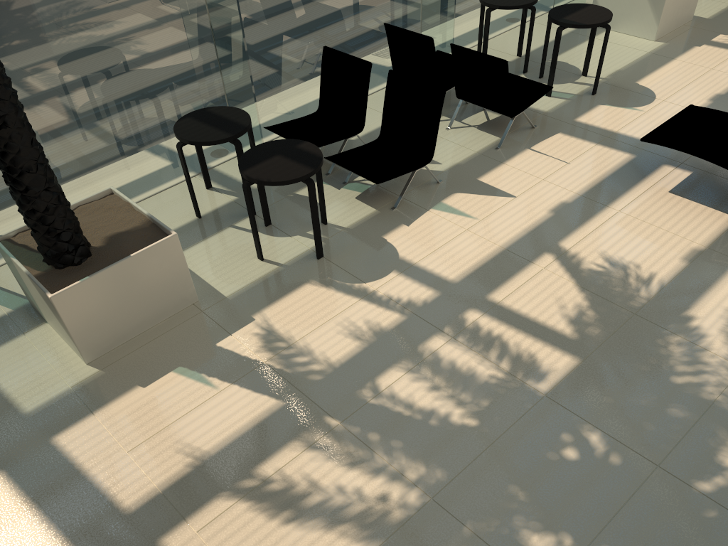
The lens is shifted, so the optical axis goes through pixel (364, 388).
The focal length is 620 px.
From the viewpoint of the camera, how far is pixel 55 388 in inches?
176

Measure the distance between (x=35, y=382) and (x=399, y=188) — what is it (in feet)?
12.0

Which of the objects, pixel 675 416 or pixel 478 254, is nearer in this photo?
pixel 675 416

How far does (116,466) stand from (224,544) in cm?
97

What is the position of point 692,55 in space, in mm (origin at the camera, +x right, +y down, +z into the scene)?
(4105, -4161, 7755)

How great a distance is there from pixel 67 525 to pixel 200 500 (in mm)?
791

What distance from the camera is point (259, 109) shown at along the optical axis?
651 cm

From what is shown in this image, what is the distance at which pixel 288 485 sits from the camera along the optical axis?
381 cm

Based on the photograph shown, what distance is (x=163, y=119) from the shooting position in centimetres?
583

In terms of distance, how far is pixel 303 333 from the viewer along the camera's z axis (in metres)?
4.72

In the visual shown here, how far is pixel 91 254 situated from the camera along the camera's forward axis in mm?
4472

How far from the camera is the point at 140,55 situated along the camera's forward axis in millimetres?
5387

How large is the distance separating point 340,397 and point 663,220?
3413 millimetres

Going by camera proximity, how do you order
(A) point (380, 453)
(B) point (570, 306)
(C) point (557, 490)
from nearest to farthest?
(C) point (557, 490), (A) point (380, 453), (B) point (570, 306)

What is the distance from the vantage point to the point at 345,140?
6.19 meters

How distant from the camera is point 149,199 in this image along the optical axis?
612 centimetres

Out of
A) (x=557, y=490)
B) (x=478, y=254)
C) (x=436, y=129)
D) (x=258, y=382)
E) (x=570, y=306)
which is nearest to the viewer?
(x=557, y=490)

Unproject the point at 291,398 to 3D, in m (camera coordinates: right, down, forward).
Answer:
(-0.50, 0.07, 4.28)

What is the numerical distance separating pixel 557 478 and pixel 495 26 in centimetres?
719

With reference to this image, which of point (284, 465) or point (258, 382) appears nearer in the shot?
point (284, 465)

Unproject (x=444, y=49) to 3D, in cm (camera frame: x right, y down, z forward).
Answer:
(96, -404, 740)

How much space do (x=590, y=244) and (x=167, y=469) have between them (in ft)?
12.7

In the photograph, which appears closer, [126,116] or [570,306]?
[570,306]
